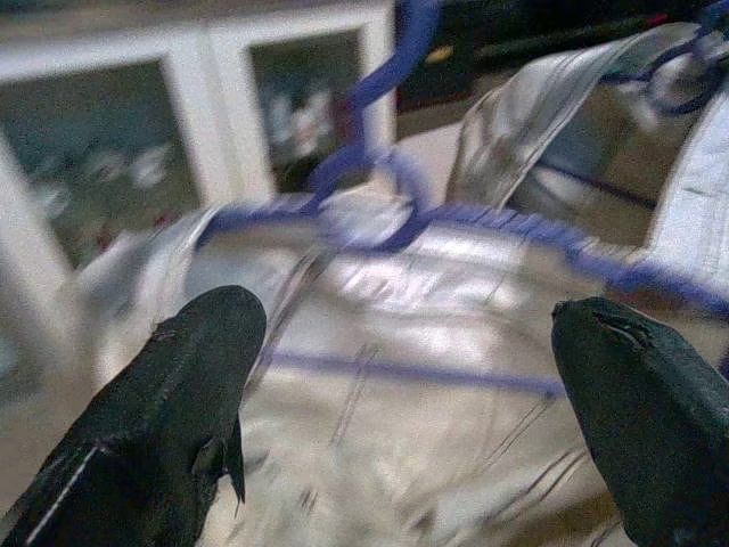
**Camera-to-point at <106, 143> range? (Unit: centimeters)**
84.3 cm.

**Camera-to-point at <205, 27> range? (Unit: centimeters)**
70.3 cm.

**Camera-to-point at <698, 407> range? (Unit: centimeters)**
6.3 cm.

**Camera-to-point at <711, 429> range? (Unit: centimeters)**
6.2 cm.

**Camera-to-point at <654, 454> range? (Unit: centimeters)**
6.9 cm.

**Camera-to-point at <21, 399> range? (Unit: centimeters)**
87.2 cm.

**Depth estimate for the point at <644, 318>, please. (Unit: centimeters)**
8.2 cm.

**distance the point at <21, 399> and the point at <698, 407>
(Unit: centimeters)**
109.5 cm.

